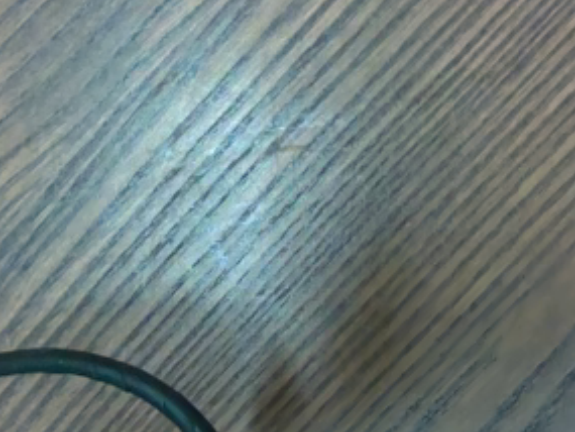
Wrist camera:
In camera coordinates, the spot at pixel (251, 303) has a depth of 14cm.
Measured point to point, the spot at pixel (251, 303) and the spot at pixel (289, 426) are 3cm apart.
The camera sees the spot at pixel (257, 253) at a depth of 14cm.
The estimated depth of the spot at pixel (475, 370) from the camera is 14cm.
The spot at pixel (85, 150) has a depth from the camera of 14cm.
